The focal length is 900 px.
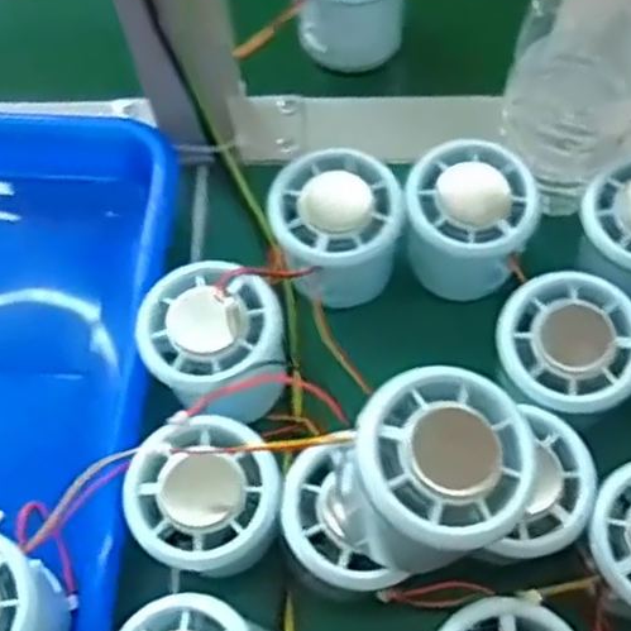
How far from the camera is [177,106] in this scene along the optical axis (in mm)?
414

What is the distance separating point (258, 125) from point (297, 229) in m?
0.11

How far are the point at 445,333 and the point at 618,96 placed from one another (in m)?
0.14

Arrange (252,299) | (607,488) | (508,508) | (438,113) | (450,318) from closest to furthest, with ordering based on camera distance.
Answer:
1. (508,508)
2. (607,488)
3. (252,299)
4. (450,318)
5. (438,113)

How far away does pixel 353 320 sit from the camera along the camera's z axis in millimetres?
431

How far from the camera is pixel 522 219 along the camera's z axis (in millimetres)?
383

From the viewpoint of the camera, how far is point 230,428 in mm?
348

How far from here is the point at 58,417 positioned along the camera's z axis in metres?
0.41

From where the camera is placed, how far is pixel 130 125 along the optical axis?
440mm

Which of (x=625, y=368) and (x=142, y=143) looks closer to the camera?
(x=625, y=368)

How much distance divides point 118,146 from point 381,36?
0.15m

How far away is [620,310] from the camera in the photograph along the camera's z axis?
13.97 inches

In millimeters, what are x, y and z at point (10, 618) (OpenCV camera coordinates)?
(-107, 107, 321)

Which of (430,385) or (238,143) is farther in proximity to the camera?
(238,143)

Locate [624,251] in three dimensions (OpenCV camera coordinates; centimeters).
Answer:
(12.8, -2.7, 36.7)

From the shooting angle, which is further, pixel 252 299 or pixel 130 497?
pixel 252 299

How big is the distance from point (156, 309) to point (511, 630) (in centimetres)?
18.4

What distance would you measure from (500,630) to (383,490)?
8.5 cm

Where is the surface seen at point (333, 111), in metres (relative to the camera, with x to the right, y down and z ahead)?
(0.009, -0.107, 0.473)

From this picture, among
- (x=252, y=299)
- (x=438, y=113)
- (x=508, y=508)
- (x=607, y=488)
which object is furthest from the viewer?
(x=438, y=113)

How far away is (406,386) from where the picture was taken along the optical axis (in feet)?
0.94

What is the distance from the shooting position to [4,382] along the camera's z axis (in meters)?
0.42

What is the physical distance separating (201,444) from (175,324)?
0.10 metres
